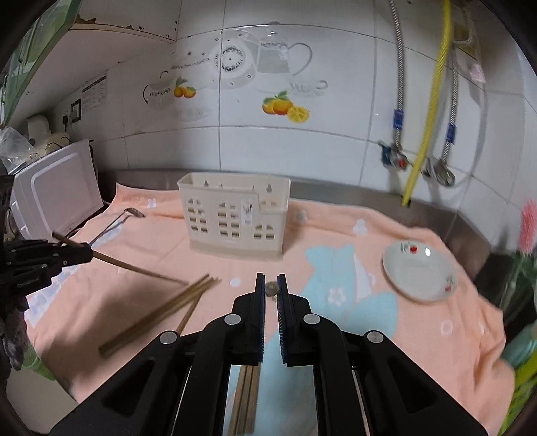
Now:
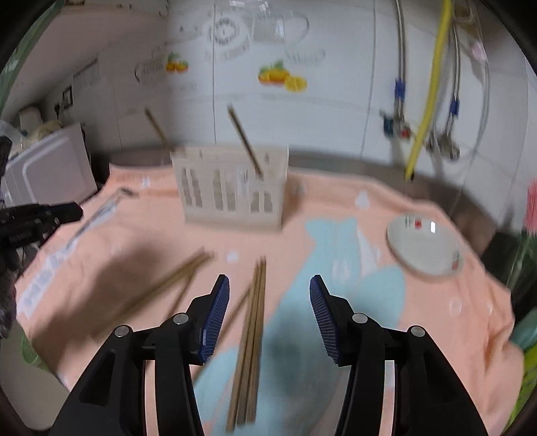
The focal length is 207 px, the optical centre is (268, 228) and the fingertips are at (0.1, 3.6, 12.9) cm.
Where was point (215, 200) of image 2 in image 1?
[220, 228]
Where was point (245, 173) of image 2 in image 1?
[249, 204]
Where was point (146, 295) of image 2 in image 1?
[154, 315]
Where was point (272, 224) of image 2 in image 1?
[273, 251]
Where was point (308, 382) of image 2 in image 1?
[304, 395]
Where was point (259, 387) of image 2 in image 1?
[258, 402]
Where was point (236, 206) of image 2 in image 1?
[240, 234]
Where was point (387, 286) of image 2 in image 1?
[380, 309]
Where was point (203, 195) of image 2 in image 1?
[208, 223]
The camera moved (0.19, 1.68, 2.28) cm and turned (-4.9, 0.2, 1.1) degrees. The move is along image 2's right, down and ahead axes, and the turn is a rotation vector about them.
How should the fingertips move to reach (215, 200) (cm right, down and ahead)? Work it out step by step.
Match in image 1: (220, 228)
Lens distortion: too large to triangulate
Depth ≈ 34.0 cm
Right of the camera ≈ -8.9 cm
Down from the camera ≈ -4.8 cm
Offset = (right, down, depth) - fingertips = (-8.9, -4.8, 34.0) - (0.1, 3.6, 12.9) = (-9.0, -8.4, 21.1) cm
If I closed now, would that point be between the fingertips? no
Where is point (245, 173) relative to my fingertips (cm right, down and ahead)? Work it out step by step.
Match in image 1: (249, 204)
Lens distortion: too large to triangulate
Depth ≈ 30.3 cm
Right of the camera ≈ -3.4 cm
Down from the camera ≈ -8.2 cm
Offset = (right, down, depth) - fingertips = (-3.4, -8.2, 30.3) - (0.1, 3.6, 12.9) = (-3.5, -11.8, 17.4) cm
If I closed now, would that point be between the fingertips? no
